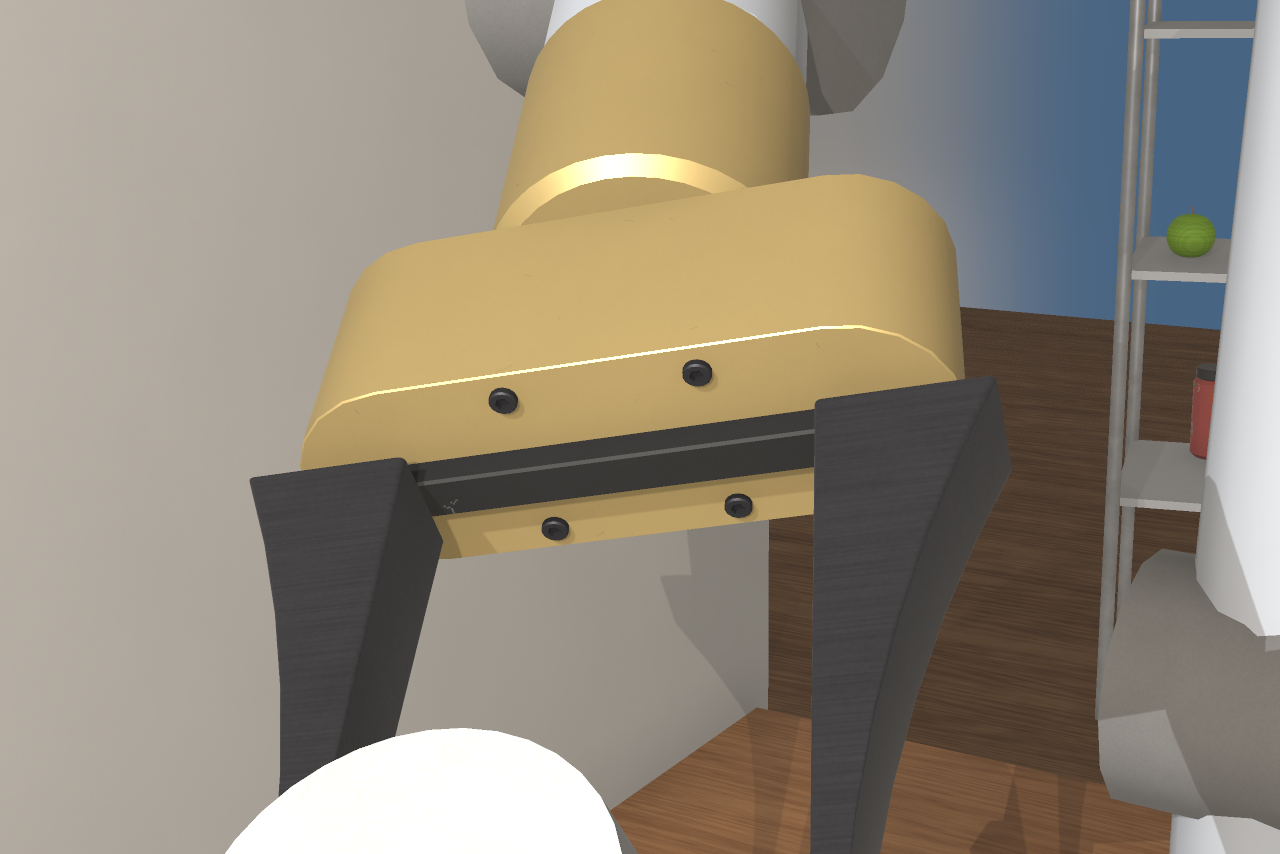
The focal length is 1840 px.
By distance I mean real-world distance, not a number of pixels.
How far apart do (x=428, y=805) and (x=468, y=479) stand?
0.387ft

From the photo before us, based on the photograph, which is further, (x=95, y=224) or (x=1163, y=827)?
(x=1163, y=827)

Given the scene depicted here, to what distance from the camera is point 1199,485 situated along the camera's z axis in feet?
8.09

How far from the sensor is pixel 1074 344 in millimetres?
4943

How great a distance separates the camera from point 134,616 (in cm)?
55.9

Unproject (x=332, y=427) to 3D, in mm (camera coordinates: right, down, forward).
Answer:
(-54, 0, 322)

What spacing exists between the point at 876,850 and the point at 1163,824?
0.58m

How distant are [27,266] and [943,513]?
12.62 inches

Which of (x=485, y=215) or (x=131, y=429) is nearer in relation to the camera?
(x=131, y=429)

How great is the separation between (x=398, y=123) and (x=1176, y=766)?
1.086 feet

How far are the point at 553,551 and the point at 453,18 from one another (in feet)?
0.72

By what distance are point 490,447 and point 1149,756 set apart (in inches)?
10.71

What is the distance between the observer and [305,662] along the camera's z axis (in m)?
0.29

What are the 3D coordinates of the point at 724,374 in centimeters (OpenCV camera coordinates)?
(1.4, -0.9, 30.6)

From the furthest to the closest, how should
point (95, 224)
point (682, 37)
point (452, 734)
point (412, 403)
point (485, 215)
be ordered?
point (485, 215)
point (95, 224)
point (682, 37)
point (412, 403)
point (452, 734)

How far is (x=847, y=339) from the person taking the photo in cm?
29.9

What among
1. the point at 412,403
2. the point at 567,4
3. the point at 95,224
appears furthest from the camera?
the point at 95,224

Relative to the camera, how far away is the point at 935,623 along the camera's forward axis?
28.1 centimetres

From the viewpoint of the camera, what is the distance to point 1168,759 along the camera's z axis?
0.51m

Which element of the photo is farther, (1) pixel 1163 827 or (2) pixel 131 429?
(1) pixel 1163 827

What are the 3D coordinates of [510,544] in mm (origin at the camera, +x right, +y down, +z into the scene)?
(-24, 22, 338)

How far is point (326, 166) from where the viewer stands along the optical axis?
0.61 m

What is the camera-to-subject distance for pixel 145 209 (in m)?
0.54
